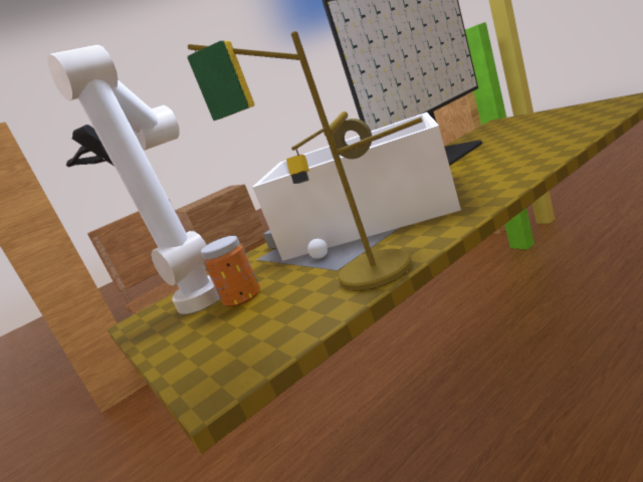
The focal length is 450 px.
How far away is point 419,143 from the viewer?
33.25 inches

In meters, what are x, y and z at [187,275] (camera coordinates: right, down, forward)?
(-0.254, 0.066, 0.857)

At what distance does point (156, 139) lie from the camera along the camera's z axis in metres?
0.961

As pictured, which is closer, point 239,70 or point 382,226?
point 239,70

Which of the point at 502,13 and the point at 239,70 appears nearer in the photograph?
the point at 239,70

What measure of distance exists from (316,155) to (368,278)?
1.690ft

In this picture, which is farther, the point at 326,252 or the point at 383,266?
the point at 326,252

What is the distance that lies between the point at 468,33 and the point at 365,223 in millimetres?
1551

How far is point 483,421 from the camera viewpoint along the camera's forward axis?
1.397 metres

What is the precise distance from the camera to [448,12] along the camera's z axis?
1357 millimetres

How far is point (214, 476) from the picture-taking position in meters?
1.579

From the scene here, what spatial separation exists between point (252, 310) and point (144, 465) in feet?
4.518

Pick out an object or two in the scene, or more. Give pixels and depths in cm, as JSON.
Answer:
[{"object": "jar", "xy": [230, 271], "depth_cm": 79.5}, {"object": "plug", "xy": [298, 169], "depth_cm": 56.1}, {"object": "ball", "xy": [317, 248], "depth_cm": 87.8}]

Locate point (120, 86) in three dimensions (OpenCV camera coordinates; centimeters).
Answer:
(-37.6, -28.8, 84.4)

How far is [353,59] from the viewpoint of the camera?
1.102 meters

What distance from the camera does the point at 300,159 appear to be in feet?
1.833

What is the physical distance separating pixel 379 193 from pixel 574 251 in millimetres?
1669

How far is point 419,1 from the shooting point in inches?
49.85
